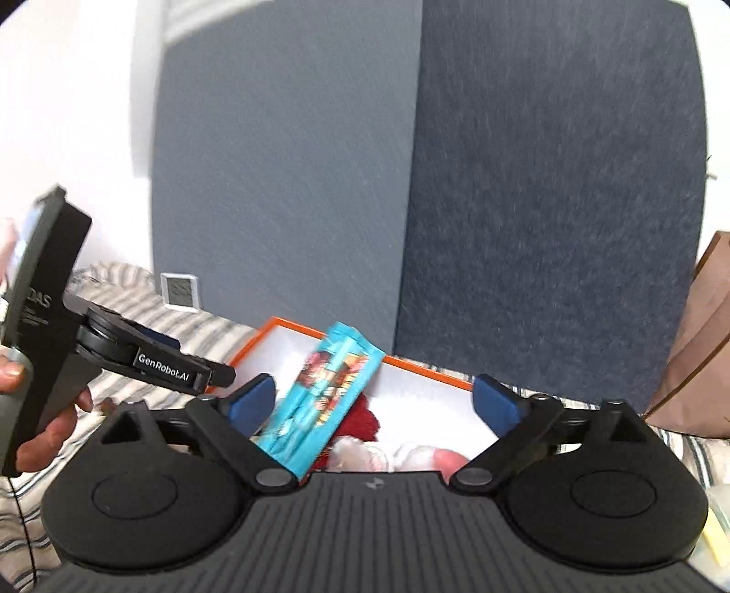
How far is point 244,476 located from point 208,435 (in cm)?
1.8

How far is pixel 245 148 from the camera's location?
0.472m

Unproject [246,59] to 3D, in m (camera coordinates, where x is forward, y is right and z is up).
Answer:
(0.431, -0.205, 0.382)

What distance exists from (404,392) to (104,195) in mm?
881

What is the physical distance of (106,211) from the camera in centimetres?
68.2

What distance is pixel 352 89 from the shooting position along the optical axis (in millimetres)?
387

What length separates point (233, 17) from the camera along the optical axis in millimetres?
416

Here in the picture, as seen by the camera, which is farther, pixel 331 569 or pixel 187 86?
pixel 187 86

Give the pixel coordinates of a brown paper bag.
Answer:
(703, 347)

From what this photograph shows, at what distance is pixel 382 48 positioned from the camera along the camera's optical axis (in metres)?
0.356

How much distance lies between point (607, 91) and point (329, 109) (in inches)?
13.89

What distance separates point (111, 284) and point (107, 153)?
33.9 centimetres

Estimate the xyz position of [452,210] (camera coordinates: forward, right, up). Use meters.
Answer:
(0.380, 0.092, 0.099)

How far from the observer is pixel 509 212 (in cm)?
35.5

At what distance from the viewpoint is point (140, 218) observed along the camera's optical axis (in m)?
0.658

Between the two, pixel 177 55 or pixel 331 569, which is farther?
pixel 177 55

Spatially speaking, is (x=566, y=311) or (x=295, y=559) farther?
(x=566, y=311)

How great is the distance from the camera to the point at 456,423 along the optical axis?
1.029 ft
